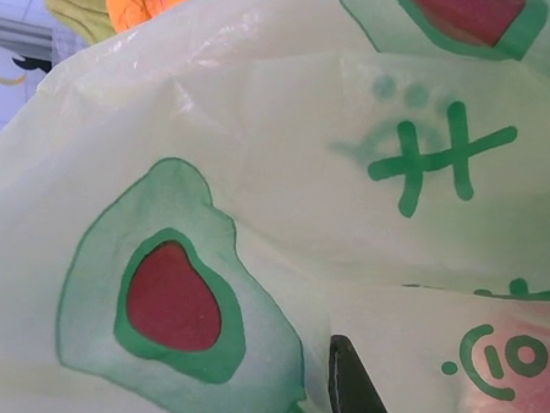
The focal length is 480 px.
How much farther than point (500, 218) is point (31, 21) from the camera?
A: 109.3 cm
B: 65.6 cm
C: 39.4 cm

B

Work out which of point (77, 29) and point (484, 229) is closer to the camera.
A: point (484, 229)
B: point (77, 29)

A

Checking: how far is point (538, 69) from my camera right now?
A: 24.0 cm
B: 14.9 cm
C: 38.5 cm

B

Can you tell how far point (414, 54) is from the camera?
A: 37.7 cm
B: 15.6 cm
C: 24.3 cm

B

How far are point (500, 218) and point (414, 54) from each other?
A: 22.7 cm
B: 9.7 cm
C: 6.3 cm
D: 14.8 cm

C

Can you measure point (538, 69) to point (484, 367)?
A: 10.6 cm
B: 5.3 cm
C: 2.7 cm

A

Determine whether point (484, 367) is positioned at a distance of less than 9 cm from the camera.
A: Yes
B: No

B

